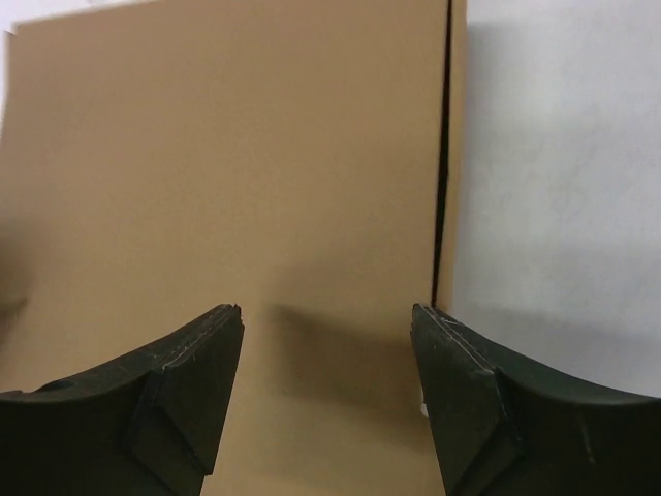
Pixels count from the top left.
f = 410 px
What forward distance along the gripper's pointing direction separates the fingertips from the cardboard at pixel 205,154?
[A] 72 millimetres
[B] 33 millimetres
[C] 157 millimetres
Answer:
[A]
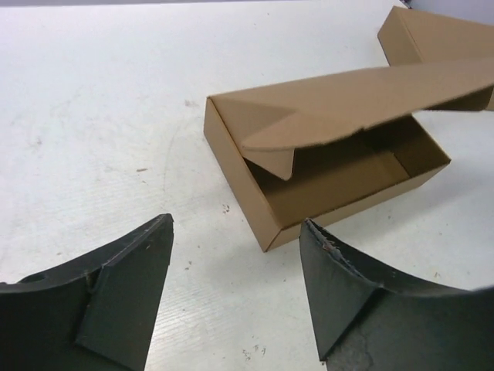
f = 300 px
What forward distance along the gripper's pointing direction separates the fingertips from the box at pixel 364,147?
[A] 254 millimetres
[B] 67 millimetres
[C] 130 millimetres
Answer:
[A]
